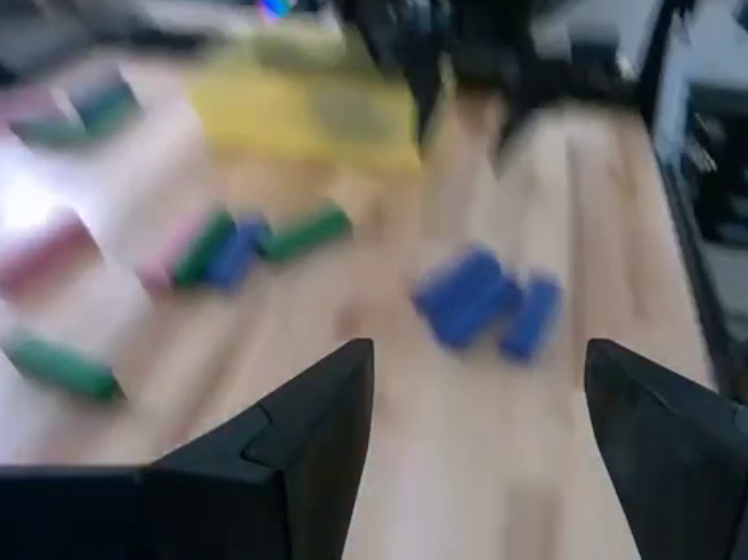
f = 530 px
how much left or right till im lined up with the green block at (x=52, y=363)
No need to be exact.
=> Looks like 0.24 m left.
Figure out whether the pink block at (x=20, y=268) lies left or right of the hand.
=> I'm going with left.
